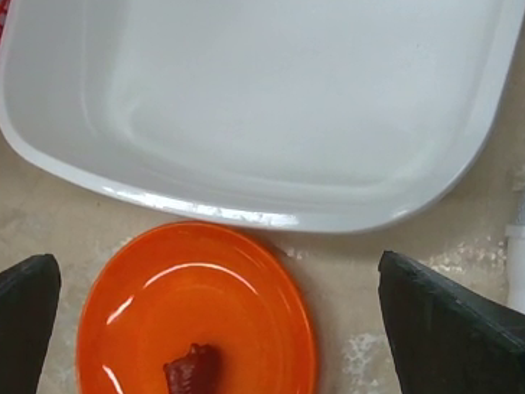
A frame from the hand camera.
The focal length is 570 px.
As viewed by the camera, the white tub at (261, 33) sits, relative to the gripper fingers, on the right.
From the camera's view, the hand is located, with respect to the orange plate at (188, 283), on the right.
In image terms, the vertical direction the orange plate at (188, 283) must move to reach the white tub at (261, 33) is up.
